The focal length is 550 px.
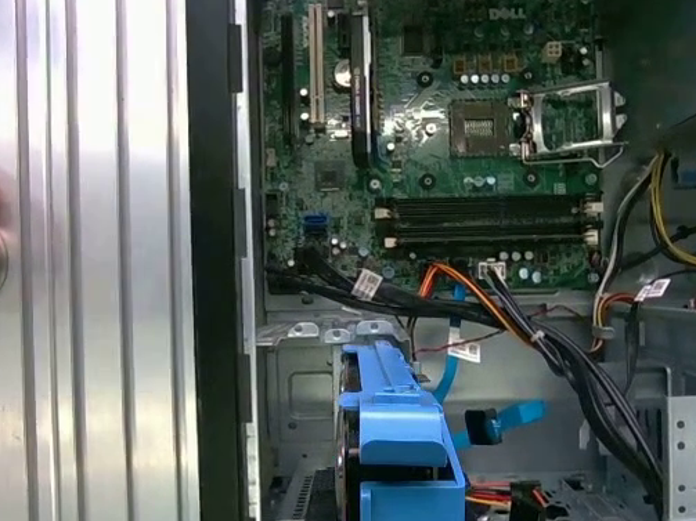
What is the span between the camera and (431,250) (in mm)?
393

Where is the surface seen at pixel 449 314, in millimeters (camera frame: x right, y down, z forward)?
(63, 34, 344)

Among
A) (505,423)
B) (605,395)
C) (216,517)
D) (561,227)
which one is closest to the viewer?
(216,517)

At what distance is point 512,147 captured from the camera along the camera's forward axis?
400 mm

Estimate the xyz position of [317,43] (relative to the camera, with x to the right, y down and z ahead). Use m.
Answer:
(-0.022, -0.155, 0.400)

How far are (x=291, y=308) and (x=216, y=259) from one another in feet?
0.558

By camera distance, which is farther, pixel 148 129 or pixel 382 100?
pixel 148 129

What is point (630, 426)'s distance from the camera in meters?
0.299

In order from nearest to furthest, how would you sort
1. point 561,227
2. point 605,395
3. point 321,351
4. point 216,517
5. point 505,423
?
1. point 216,517
2. point 505,423
3. point 605,395
4. point 561,227
5. point 321,351

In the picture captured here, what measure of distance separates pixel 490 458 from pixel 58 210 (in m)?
0.386

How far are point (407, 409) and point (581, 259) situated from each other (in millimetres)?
320

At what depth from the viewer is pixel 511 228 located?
1.278ft

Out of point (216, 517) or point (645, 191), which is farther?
point (645, 191)

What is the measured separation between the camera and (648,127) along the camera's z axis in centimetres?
34.4

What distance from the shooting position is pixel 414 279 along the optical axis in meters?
0.397

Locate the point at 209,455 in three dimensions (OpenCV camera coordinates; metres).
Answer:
(-0.062, 0.088, 0.244)

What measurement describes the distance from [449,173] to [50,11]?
33.7 cm

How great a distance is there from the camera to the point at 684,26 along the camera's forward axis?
1.000 ft

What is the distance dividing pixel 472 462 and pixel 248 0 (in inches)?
13.56

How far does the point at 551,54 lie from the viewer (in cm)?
39.2

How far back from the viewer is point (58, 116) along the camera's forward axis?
434mm

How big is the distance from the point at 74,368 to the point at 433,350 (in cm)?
28.1

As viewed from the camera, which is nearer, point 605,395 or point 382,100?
point 605,395
